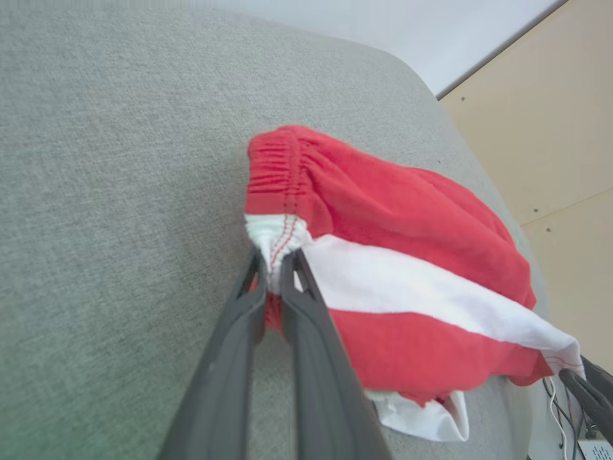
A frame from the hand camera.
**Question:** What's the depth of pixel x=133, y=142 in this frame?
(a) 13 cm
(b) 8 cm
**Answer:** (a) 13 cm

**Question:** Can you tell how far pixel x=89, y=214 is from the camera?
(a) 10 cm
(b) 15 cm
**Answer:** (a) 10 cm

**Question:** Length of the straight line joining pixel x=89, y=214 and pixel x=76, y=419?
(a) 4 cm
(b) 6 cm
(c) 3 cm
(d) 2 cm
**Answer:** (b) 6 cm

